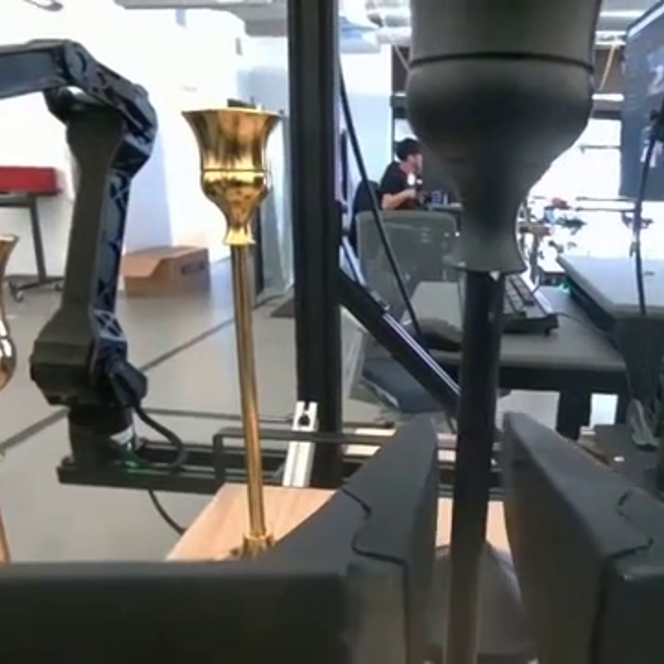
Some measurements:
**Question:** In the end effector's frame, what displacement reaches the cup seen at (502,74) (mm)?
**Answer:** right 1 mm; up 60 mm; back 9 mm

